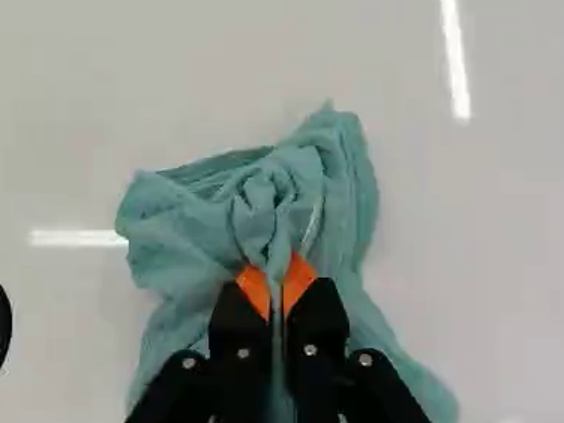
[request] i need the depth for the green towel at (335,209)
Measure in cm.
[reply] 18.7 centimetres
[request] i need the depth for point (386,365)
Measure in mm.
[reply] 123 millimetres
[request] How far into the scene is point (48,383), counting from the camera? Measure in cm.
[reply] 20.0 centimetres
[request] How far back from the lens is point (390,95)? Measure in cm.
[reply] 25.1 centimetres
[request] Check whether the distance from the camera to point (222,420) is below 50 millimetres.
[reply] no
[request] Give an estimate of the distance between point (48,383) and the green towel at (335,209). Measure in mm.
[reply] 189 millimetres
